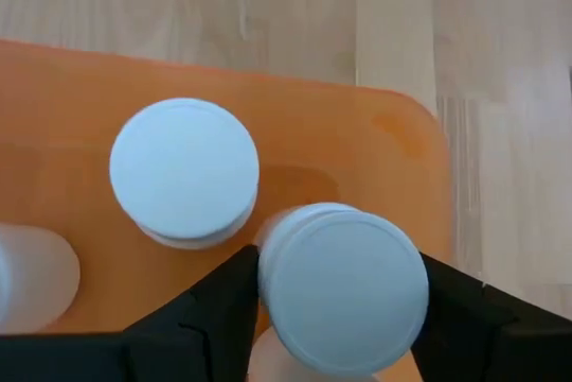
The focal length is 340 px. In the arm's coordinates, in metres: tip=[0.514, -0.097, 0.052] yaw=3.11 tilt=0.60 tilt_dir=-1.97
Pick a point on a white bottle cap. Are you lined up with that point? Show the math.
White bottle cap: pixel (183, 159)
Going straight down, the gripper lands at: (320, 254)
Gap right in the image ≈ -0.042 m
Gap up in the image ≈ 0.020 m
Image right, in the arm's axes = (cos(yaw), sin(yaw)) = (cos(3.11), sin(3.11)) = (-1.000, 0.032)
Image up, in the arm's axes = (-sin(yaw), cos(yaw)) = (-0.032, -1.000)
Move = gap right × image right + gap up × image up = -0.042 × (-1.000, 0.032) + 0.020 × (-0.032, -1.000) = (0.041, -0.021) m
Goal = tip + move = (0.514, -0.097) + (0.041, -0.021) = (0.555, -0.118) m
Length of the move = √(0.041² + (-0.021)²) = 0.046 m
Lined up (within 0.02 m)? 0.046 ≥ 0.02, so no
